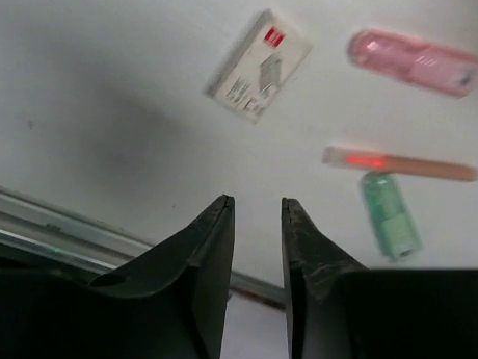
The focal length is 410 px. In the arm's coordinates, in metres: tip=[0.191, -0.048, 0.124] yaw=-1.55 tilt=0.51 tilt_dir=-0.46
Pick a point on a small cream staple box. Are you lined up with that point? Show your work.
Small cream staple box: at (260, 67)
Spot straight below the gripper: (218, 112)
Gap right in the image ~ 0.024 m
Gap up in the image ~ 0.028 m
Image right, in the arm's axes = (cos(yaw), sin(yaw)) = (cos(-1.55), sin(-1.55)) = (0.021, -1.000)
Image up, in the arm's axes = (-sin(yaw), cos(yaw)) = (1.000, 0.021)
Move = gap right * image right + gap up * image up = 0.024 * (0.021, -1.000) + 0.028 * (1.000, 0.021) = (0.029, -0.023) m
Goal = tip + move = (0.191, -0.048) + (0.029, -0.023) = (0.220, -0.071) m
Length of the move = sqrt(0.029**2 + (-0.023)**2) = 0.037 m
Lined up (within 0.02 m)? 0.037 >= 0.02, so no
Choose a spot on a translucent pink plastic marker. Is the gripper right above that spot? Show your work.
Translucent pink plastic marker: at (447, 70)
Spot straight below the gripper: (218, 112)
Gap right in the image ~ 0.139 m
Gap up in the image ~ 0.023 m
Image right, in the arm's axes = (cos(yaw), sin(yaw)) = (cos(-1.55), sin(-1.55)) = (0.021, -1.000)
Image up, in the arm's axes = (-sin(yaw), cos(yaw)) = (1.000, 0.021)
Move = gap right * image right + gap up * image up = 0.139 * (0.021, -1.000) + 0.023 * (1.000, 0.021) = (0.026, -0.139) m
Goal = tip + move = (0.191, -0.048) + (0.026, -0.139) = (0.217, -0.187) m
Length of the move = sqrt(0.026**2 + (-0.139)**2) = 0.141 m
Lined up (within 0.02 m)? 0.141 >= 0.02, so no
